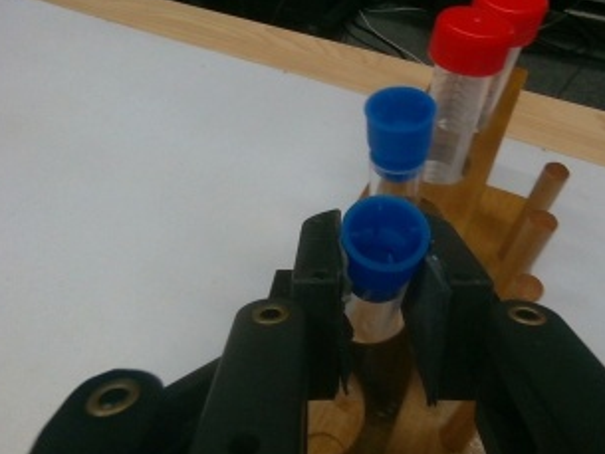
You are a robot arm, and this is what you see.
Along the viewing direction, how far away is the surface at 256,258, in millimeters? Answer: roughly 228 mm
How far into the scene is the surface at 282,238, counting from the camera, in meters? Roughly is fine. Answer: roughly 0.24 m
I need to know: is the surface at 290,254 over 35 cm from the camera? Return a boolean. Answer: false
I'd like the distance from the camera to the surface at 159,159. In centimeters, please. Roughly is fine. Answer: roughly 28 cm
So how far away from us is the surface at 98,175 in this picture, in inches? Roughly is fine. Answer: roughly 11 in
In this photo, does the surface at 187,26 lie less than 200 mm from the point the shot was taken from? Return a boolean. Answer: false
